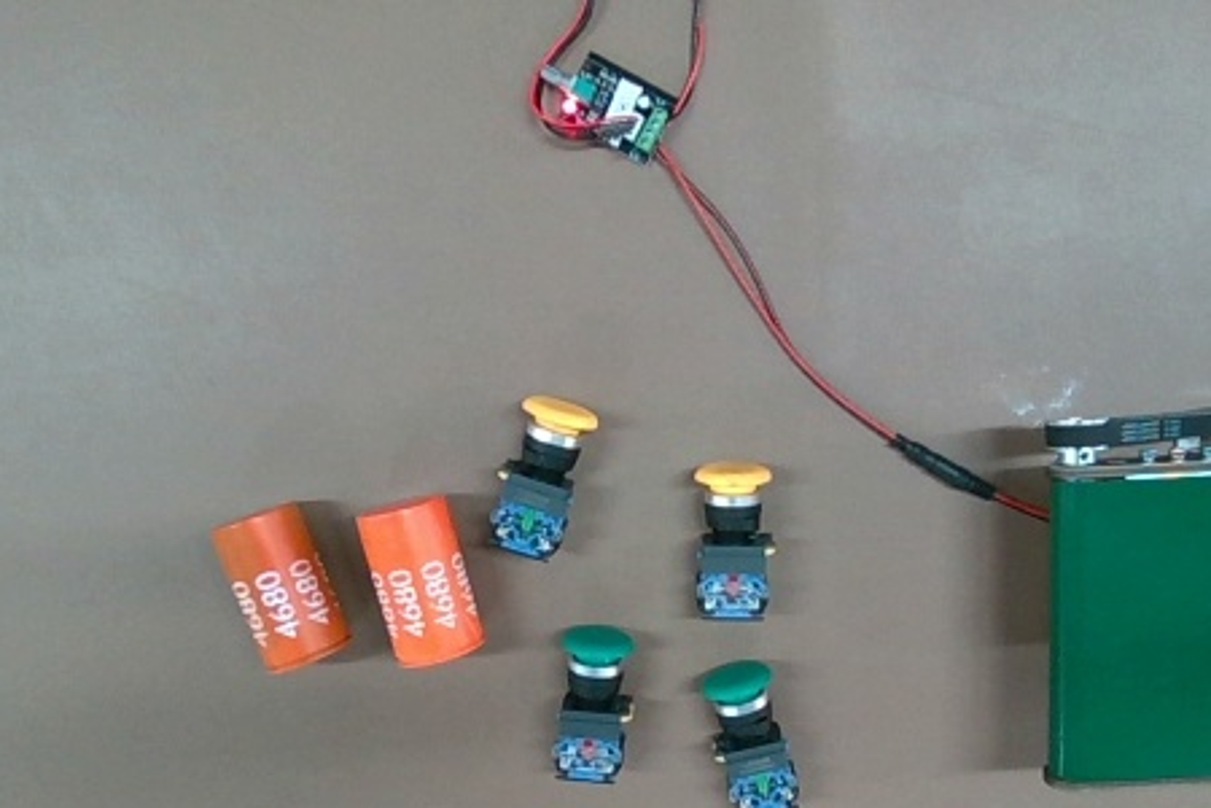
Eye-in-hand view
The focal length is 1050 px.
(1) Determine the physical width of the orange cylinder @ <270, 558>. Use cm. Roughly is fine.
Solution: 4 centimetres
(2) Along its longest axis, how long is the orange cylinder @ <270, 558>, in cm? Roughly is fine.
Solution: 8 centimetres
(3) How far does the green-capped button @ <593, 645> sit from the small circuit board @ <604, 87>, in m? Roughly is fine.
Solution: 0.28 metres
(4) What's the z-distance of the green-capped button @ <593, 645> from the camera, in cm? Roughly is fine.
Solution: 54 centimetres
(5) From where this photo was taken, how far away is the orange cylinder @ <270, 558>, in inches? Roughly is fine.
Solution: 21 inches
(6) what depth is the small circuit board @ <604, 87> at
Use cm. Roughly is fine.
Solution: 50 centimetres
